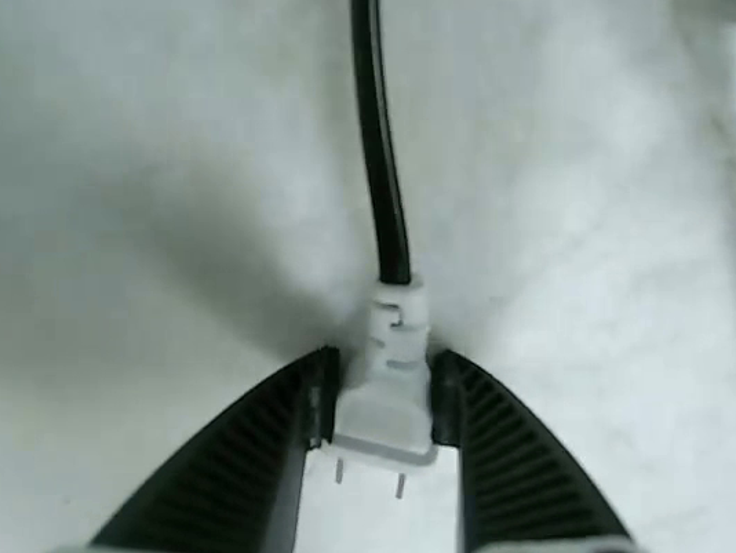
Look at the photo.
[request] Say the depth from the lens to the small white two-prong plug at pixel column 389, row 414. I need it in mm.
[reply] It's roughly 122 mm from the lens.
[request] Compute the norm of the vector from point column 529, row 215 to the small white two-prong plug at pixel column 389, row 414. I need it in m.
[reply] I'd say 0.047 m.
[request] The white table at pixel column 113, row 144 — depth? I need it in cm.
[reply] 10.4 cm or so.
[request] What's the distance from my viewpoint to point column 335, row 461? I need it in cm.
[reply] It's 14.1 cm away.
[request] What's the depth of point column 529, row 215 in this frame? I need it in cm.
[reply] 10.7 cm.
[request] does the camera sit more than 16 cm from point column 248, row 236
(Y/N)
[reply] N
